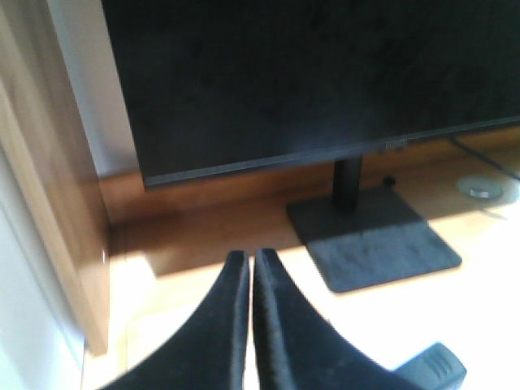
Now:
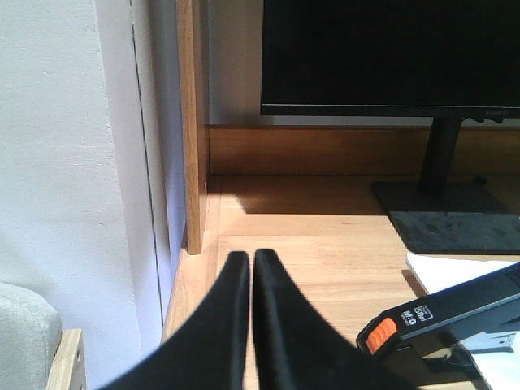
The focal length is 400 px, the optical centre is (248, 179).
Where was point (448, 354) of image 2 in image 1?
out of view
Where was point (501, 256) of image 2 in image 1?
[418, 279]
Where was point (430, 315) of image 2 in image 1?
out of view
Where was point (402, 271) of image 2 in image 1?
hidden
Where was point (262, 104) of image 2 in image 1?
[145, 179]
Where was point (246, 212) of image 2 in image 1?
[156, 275]
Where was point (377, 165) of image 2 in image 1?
[289, 182]
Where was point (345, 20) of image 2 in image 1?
[221, 76]
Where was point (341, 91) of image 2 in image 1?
[232, 150]
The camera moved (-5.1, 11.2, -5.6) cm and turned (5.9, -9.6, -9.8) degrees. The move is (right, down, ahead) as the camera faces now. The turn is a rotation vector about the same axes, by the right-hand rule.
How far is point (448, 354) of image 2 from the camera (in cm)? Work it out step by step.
In image 1: out of view, so can't triangulate
Depth by eye ≈ 31.8 cm
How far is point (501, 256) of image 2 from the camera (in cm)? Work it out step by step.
In image 1: (418, 279)
Lens distortion: small
Corrected for the turn = (418, 279) rotated by (-5.9, 9.6, 9.8) degrees = (486, 373)
Shift in y = 373 - 256 = 117 px
Pixels from centre = 373 - 179 = 194 px
Depth = (focal length · move down - pixels from centre · move ahead) / shift = (400 · 11.2 - 194 · (-5.6)) / 117 = (4480 - (-1086.4)) / 117 = 5566.4 / 117 = 47.6 cm
